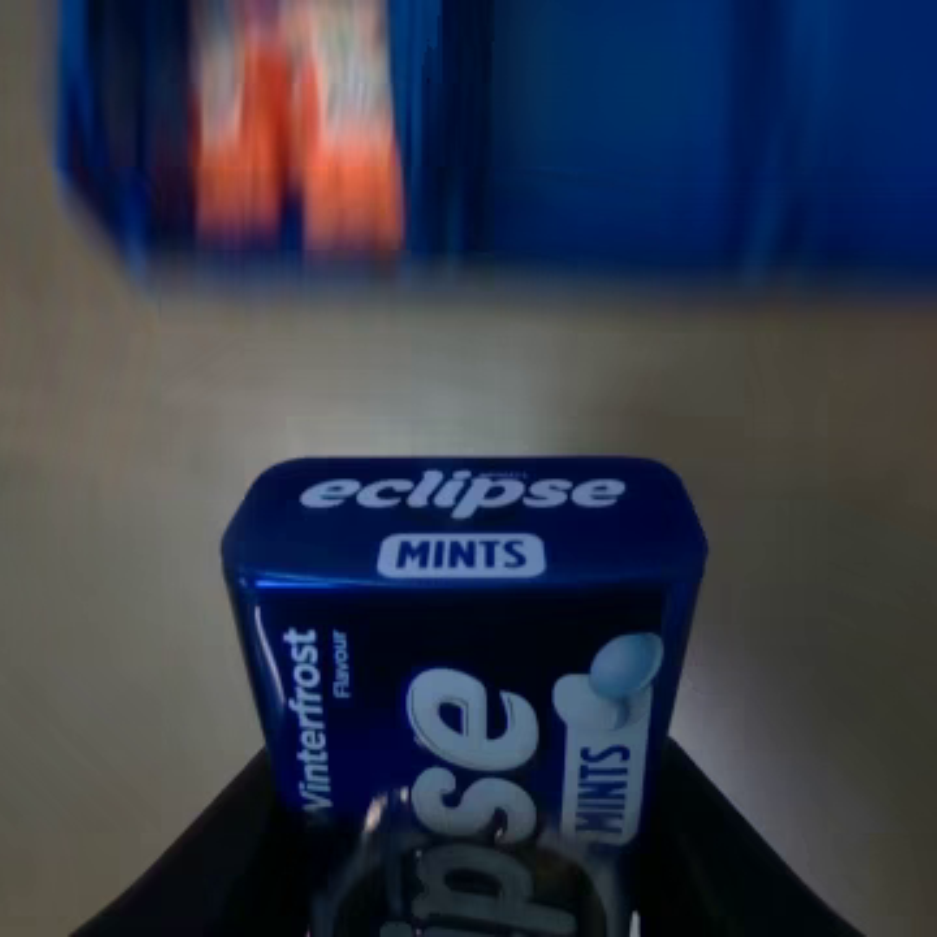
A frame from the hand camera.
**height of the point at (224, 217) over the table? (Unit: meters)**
0.034 m.

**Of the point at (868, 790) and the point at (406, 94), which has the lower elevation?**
The point at (868, 790).

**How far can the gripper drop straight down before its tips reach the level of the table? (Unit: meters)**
0.191 m.

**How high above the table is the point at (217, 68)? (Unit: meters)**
0.039 m.

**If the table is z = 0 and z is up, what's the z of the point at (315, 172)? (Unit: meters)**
0.031 m.

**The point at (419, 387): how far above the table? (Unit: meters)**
0.000 m.

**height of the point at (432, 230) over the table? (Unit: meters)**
0.017 m.

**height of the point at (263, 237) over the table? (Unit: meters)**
0.028 m.

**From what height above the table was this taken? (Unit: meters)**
0.290 m.

